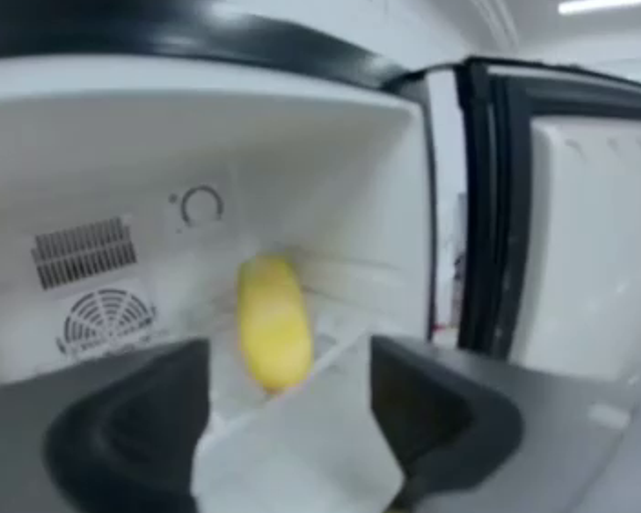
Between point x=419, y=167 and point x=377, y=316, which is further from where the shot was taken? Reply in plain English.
Of the two, point x=377, y=316 and point x=419, y=167, the farther is point x=377, y=316.
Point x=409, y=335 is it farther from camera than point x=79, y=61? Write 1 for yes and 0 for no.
1
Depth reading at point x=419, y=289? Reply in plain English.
The image puts point x=419, y=289 at a depth of 201 mm.
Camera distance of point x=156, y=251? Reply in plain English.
Point x=156, y=251 is at a depth of 235 mm.
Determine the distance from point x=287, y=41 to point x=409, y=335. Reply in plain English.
Point x=287, y=41 and point x=409, y=335 are 213 mm apart.
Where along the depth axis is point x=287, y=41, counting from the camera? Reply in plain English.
Along the camera's viewing axis, point x=287, y=41 is 75 mm out.
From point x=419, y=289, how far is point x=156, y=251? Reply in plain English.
Measured point to point, point x=419, y=289 and point x=156, y=251 are 231 mm apart.
